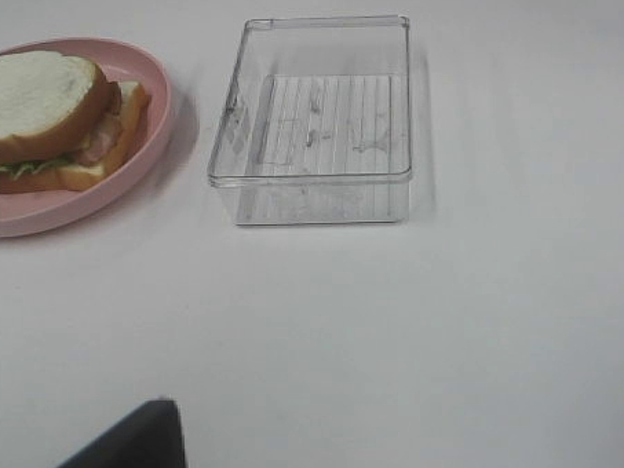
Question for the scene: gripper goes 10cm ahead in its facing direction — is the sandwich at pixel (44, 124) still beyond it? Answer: Yes.
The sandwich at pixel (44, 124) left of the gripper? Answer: Yes.
